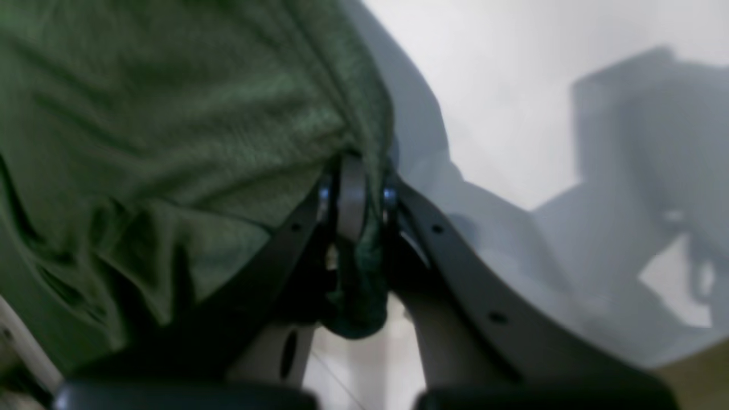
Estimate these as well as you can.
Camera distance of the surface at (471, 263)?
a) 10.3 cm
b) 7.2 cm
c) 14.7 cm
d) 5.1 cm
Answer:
b
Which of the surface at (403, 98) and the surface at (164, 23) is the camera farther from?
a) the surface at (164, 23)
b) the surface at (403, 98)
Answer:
a
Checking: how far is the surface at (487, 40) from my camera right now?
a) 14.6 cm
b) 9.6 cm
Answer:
b
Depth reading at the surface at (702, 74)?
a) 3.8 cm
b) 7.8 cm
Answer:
b
